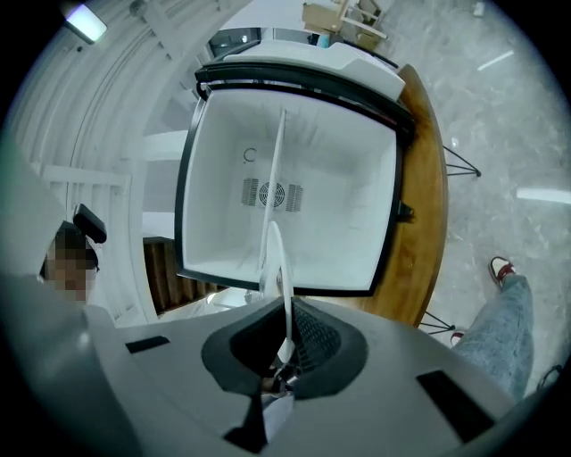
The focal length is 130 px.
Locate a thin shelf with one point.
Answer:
(275,167)

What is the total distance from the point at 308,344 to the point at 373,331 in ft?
0.145

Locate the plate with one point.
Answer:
[272,259]

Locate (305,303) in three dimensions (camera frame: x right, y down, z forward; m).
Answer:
(0.013, 0.049, 0.086)

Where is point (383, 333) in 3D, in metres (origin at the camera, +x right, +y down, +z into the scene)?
(0.046, 0.048, 0.047)

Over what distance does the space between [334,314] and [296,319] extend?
0.092ft

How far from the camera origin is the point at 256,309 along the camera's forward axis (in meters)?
0.078

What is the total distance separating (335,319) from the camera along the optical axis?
6.4 centimetres

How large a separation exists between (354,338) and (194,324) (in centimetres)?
7.8

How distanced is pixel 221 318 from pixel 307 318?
1.97 inches

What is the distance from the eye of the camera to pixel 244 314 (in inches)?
2.75

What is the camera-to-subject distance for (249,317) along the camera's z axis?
67mm

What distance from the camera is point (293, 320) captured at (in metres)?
0.088

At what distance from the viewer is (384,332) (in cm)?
4.8

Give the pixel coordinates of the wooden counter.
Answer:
(425,222)

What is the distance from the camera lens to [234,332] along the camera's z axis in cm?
5.2

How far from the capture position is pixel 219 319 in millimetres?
60
